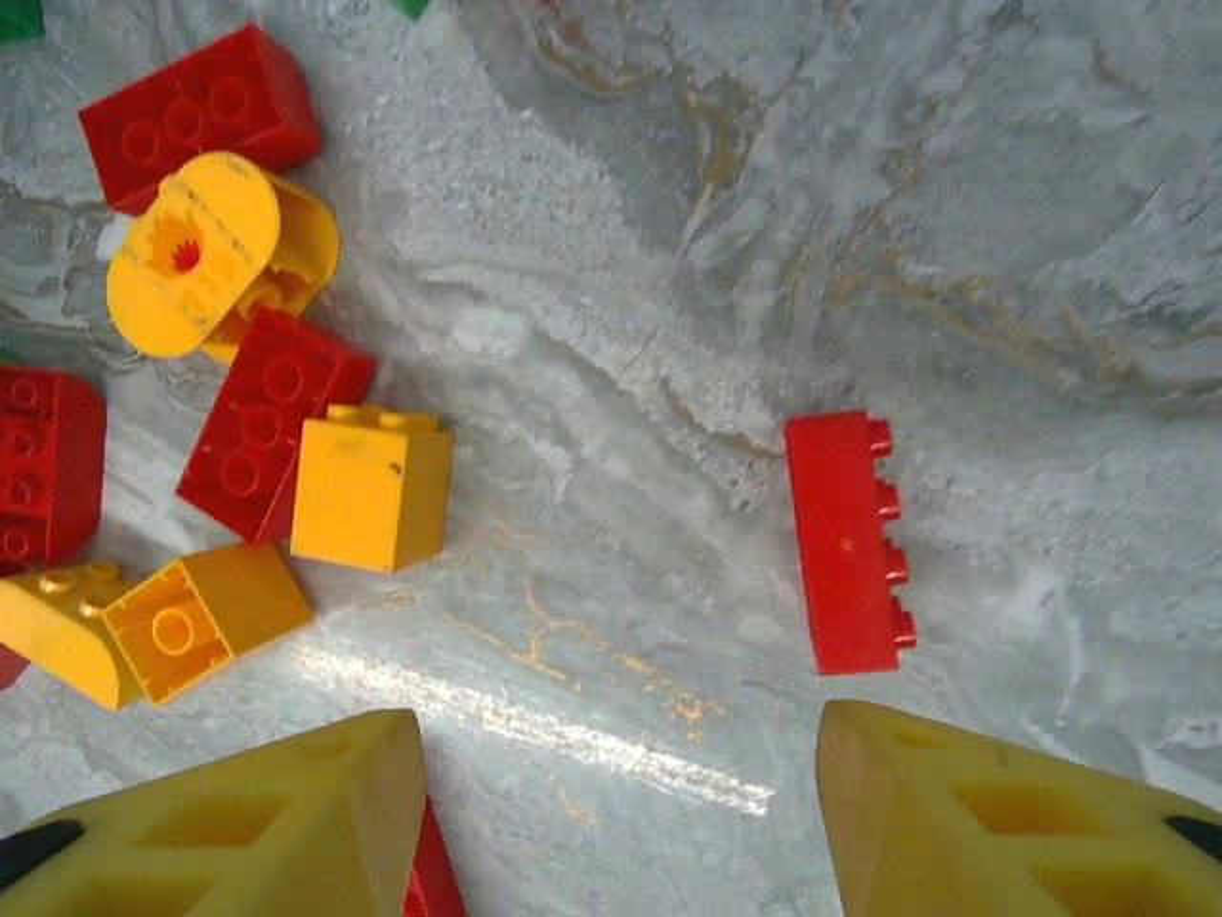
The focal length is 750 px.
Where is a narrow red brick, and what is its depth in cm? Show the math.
Position in the image: (848, 543)
Edge pixels: (836, 414), (865, 672)
Size in pixels = sqrt((865 - 836)**2 + (672 - 414)**2) = 260 px
Actual size ~ 6.3 cm
Depth = focal length * actual size / size in pixels = 750 * 6.3 / 260 = 18.2 cm
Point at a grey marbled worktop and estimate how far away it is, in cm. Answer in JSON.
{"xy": [991, 230], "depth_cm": 19.7}
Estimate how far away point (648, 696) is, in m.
0.22
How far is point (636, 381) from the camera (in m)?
0.22
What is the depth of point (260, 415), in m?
0.22
